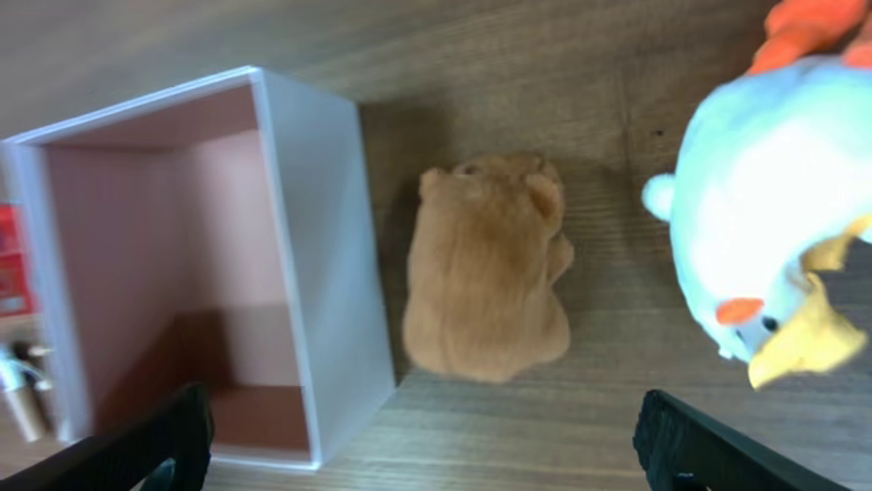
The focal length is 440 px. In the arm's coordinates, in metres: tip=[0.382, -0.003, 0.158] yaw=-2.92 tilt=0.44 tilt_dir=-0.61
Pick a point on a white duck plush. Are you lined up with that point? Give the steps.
White duck plush: at (760, 202)
Spot straight below the gripper: (502, 303)
Error right in the image ≈ 0.086 m
Error up in the image ≈ 0.043 m
Image right, in the arm's axes = (cos(yaw), sin(yaw)) = (cos(-2.92), sin(-2.92)) = (-0.976, -0.220)
Image up, in the arm's axes = (-sin(yaw), cos(yaw)) = (0.220, -0.976)
Move = error right · image right + error up · image up = 0.086 · (-0.976, -0.220) + 0.043 · (0.220, -0.976) = (-0.074, -0.061) m
Goal = tip + move = (0.382, -0.003) + (-0.074, -0.061) = (0.308, -0.064) m
Distance to move = √((-0.074)² + (-0.061)²) = 0.096 m
Lined up (within 0.02 m)? 0.096 ≥ 0.02, so no
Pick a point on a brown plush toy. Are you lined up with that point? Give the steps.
Brown plush toy: at (485, 325)
Spot straight below the gripper: (502, 303)
Error right in the image ≈ -0.008 m
Error up in the image ≈ -0.011 m
Image right, in the arm's axes = (cos(yaw), sin(yaw)) = (cos(-2.92), sin(-2.92)) = (-0.976, -0.220)
Image up, in the arm's axes = (-sin(yaw), cos(yaw)) = (0.220, -0.976)
Move = error right · image right + error up · image up = -0.008 · (-0.976, -0.220) + (-0.011) · (0.220, -0.976) = (0.005, 0.012) m
Goal = tip + move = (0.382, -0.003) + (0.005, 0.012) = (0.387, 0.009) m
Distance to move = √(0.005² + 0.012²) = 0.013 m
Lined up (within 0.02 m)? 0.013 < 0.02, so yes
